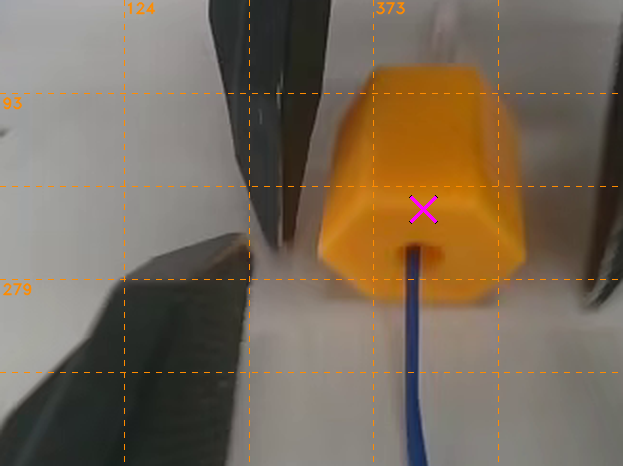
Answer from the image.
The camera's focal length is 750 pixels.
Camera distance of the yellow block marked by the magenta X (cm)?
10.7 cm
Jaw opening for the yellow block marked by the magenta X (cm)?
3.0 cm
